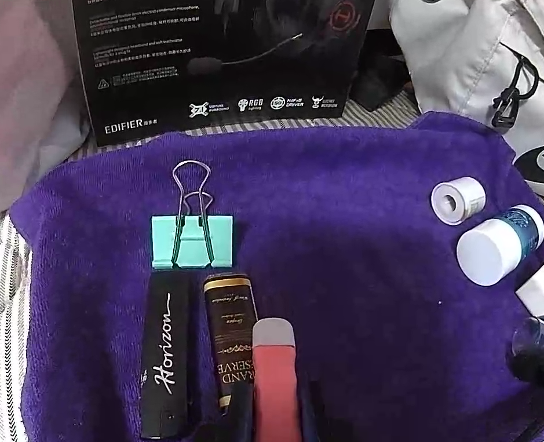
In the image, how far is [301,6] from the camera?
221 mm

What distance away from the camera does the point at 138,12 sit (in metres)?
0.187

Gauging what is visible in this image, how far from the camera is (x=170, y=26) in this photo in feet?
0.667

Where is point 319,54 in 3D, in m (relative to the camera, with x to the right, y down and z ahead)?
(0.036, -0.132, 0.256)

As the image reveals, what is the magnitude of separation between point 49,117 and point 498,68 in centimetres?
32.8

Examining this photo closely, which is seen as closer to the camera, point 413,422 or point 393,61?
point 413,422

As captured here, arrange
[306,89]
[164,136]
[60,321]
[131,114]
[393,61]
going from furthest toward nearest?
[393,61], [306,89], [131,114], [164,136], [60,321]

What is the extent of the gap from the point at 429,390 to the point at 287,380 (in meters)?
0.086

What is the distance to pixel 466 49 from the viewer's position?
23.5 cm

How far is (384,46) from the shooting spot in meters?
0.342

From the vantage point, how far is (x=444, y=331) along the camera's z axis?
0.170m

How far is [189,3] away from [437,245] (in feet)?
0.732

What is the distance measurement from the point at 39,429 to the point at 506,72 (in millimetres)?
356

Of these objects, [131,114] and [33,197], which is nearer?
[33,197]

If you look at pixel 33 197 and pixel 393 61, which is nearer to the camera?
pixel 33 197

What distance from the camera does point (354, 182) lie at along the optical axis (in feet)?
0.775

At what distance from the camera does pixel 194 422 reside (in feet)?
0.410

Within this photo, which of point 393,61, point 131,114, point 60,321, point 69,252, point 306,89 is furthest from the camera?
point 393,61

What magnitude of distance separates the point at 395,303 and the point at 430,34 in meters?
0.247

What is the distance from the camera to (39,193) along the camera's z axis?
0.537 feet

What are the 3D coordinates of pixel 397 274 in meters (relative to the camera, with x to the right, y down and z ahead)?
(0.072, 0.028, 0.192)

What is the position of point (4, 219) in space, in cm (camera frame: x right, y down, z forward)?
(-18.5, -1.3, 19.7)

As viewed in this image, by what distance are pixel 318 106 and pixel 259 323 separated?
8.80 inches
